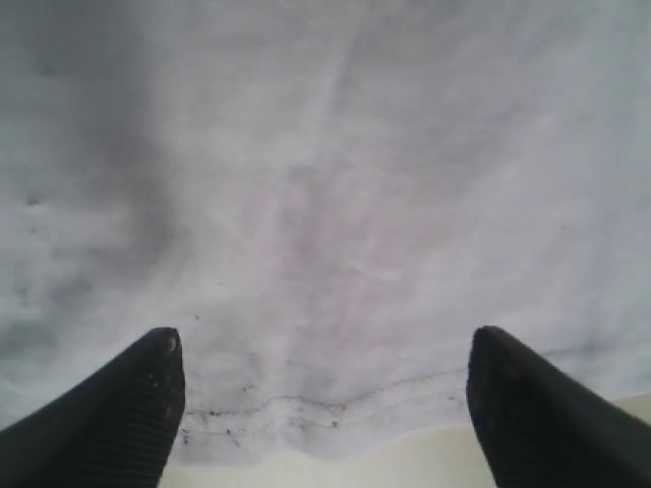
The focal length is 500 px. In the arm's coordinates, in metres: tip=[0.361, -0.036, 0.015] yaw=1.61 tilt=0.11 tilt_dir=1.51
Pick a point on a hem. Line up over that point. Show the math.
Hem: pixel (306, 412)
Spot straight below the gripper: (315, 294)
Gap right in the picture ~ -0.003 m
Gap up in the picture ~ -0.042 m
Picture right, in the arm's axes = (cos(yaw), sin(yaw)) = (cos(1.61), sin(1.61)) = (-0.039, 0.999)
Picture up, in the arm's axes = (-sin(yaw), cos(yaw)) = (-0.999, -0.039)
Move = gap right * picture right + gap up * picture up = -0.003 * (-0.039, 0.999) + (-0.042) * (-0.999, -0.039) = (0.042, -0.001) m
Target = tip + move = (0.361, -0.036) + (0.042, -0.001) = (0.403, -0.037) m
Distance to move = sqrt(0.042**2 + (-0.001)**2) = 0.042 m
Already lined up (within 0.02 m)? 0.042 >= 0.02, so no
